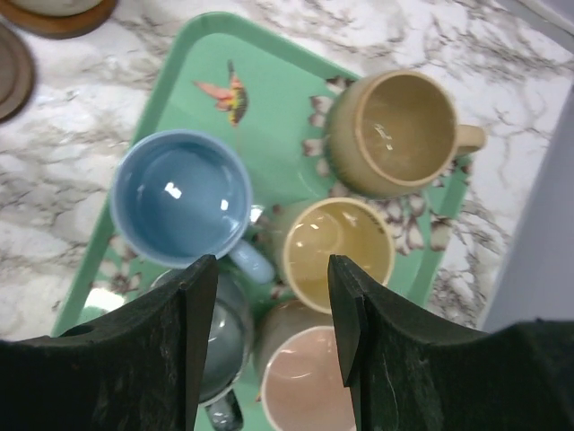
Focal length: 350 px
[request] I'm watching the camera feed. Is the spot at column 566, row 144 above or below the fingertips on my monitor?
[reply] In the image, the spot at column 566, row 144 is above the fingertips.
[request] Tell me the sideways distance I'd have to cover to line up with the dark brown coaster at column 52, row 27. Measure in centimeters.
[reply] Estimate: 17.9 cm left.
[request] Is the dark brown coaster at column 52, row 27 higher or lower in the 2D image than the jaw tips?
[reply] In the 2D image, the dark brown coaster at column 52, row 27 appears higher than the jaw tips.
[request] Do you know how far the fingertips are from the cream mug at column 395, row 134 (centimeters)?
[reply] That's about 23.0 cm.
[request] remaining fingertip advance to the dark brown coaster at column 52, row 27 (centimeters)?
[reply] About 21.8 cm, forward only.
